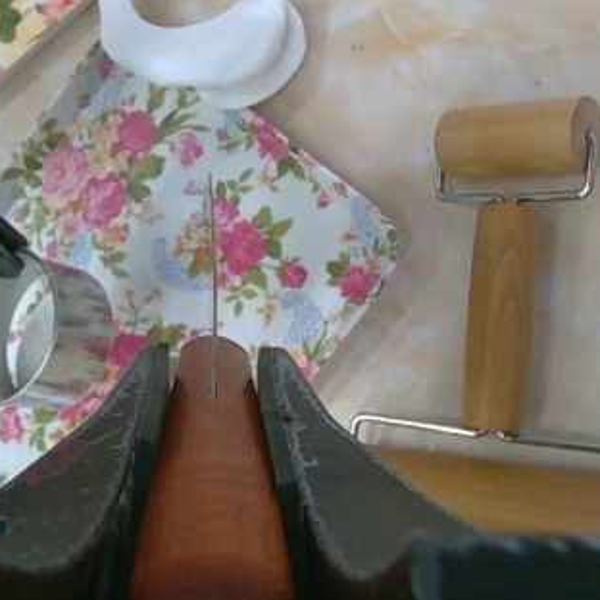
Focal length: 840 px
Does the brown wooden handle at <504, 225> have a width smaller than 0.05 meters?
Options: No | Yes
=> Yes
Does the brown wooden handle have to move left or right to be centred horizontally in the picture?
Options: right | left
=> left
where is the small wooden roller at <522, 139> relative to the brown wooden handle at <504, 225> in camera left/right, up/down, forward/back terms?
Options: right 0.005 meters / up 0.033 meters / back 0.007 meters | right 0.005 meters / down 0.033 meters / back 0.007 meters
=> right 0.005 meters / up 0.033 meters / back 0.007 meters
